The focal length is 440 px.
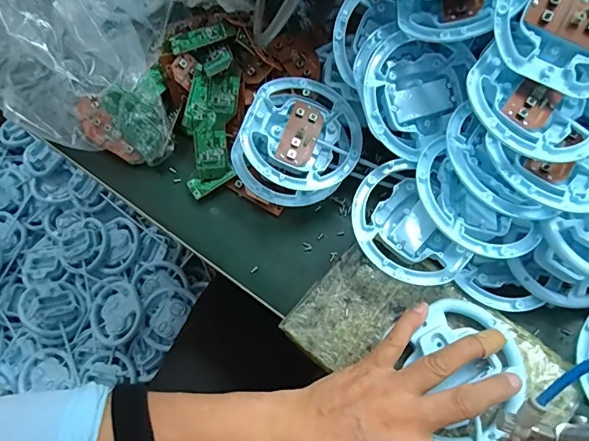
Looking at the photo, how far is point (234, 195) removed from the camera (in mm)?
419

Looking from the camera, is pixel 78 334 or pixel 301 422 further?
pixel 78 334

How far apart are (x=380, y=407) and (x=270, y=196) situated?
0.190 metres

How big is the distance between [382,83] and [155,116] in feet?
0.705

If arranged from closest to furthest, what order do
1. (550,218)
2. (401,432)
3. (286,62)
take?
(401,432)
(550,218)
(286,62)

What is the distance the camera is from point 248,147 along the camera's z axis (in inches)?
14.39

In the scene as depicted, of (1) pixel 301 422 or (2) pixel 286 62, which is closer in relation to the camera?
(1) pixel 301 422

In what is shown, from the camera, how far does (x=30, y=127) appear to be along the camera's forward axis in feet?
1.475

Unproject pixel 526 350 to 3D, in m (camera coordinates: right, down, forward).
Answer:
(0.176, 0.099, 0.326)

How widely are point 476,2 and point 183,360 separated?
1.611 feet

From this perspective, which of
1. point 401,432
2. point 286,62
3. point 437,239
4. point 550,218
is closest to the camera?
point 401,432

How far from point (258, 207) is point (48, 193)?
67.2 centimetres

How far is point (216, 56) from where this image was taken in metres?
0.415

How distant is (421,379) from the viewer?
11.21 inches

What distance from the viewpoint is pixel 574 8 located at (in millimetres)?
286

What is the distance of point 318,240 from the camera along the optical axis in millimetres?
394

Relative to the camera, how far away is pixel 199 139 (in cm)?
41.2

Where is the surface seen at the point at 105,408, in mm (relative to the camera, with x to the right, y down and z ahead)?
(-115, 115, 272)

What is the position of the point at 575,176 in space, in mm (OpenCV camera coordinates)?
(204, -32, 309)

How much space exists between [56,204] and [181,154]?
585mm

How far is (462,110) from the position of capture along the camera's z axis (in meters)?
0.330

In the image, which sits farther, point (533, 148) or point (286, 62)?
point (286, 62)

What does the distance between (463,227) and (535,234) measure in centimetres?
5.7
